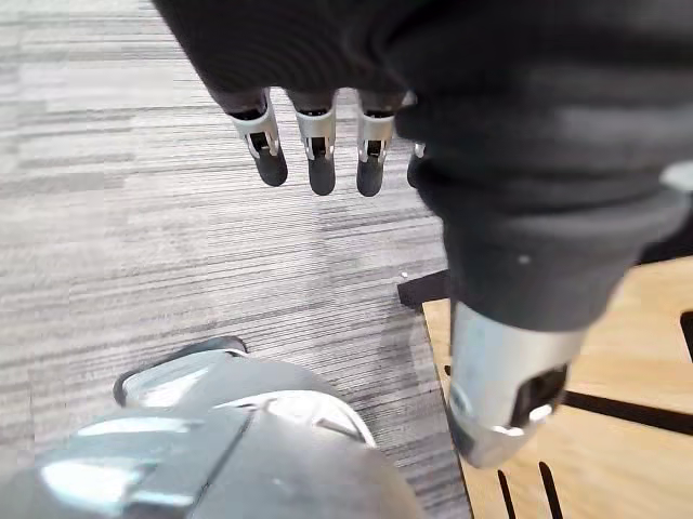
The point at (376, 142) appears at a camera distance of 0.151 metres.
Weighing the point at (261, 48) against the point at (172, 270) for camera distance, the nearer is the point at (261, 48).
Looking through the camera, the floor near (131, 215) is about 0.571 metres away.
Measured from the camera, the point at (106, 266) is 0.545 metres away.
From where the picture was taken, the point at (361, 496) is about 0.129 metres away.
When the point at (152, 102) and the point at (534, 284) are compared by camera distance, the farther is the point at (152, 102).
